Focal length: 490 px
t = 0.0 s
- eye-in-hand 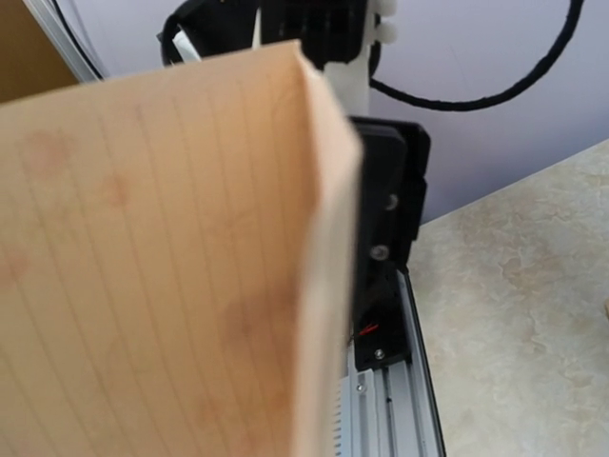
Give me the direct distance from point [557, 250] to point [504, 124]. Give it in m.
0.258

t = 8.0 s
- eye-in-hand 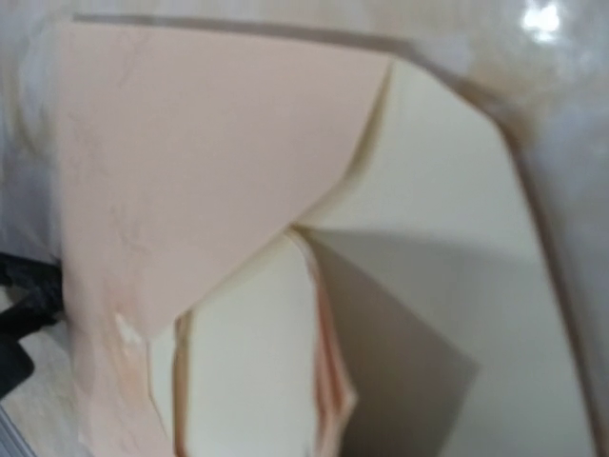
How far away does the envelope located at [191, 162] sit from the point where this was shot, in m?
0.099

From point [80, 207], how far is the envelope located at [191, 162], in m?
0.062

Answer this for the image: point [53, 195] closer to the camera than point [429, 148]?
No

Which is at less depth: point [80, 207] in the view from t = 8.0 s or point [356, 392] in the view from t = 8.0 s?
point [356, 392] in the view from t = 8.0 s

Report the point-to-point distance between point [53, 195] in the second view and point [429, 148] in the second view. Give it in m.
0.139

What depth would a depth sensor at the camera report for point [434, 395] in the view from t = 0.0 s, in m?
0.487

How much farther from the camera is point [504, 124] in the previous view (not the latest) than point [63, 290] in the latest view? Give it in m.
0.563

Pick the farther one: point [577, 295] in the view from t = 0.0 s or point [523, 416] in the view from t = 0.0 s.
point [577, 295] in the view from t = 0.0 s

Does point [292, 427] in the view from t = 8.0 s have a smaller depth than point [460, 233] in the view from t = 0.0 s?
Yes

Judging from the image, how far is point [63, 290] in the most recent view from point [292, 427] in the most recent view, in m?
0.107

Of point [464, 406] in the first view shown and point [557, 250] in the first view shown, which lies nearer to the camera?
point [464, 406] in the first view shown

